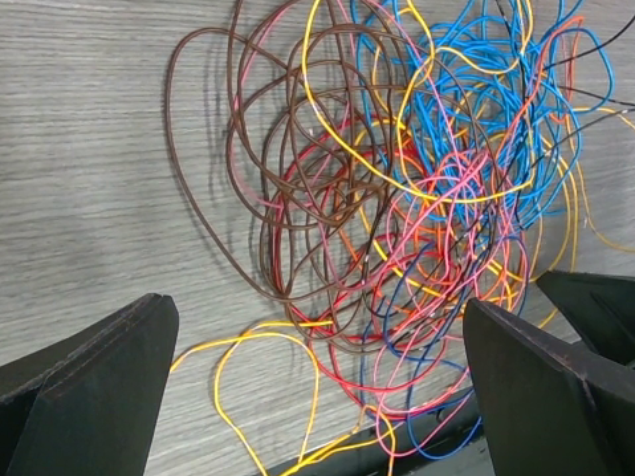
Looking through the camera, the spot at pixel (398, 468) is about 12.8 inches away.
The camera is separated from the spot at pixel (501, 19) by 12.3 inches.
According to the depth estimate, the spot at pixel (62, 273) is 8.2 inches from the camera.
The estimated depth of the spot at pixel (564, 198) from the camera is 14.8 inches.
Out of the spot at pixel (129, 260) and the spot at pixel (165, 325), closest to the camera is the spot at pixel (165, 325).
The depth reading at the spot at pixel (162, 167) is 8.8 inches.
